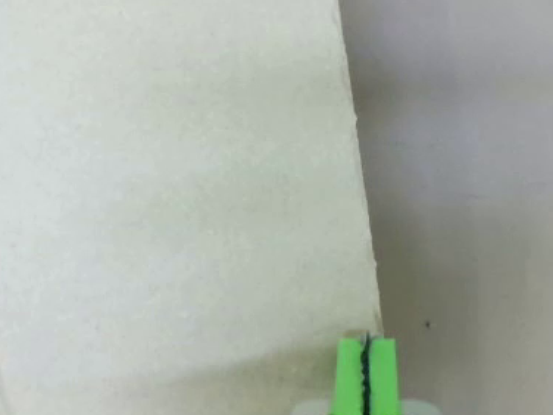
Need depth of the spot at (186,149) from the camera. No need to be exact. 14 centimeters.
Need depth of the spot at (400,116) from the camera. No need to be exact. 21 centimeters.
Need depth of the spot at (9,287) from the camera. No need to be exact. 14 centimeters.
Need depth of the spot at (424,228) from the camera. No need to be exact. 21 centimeters.
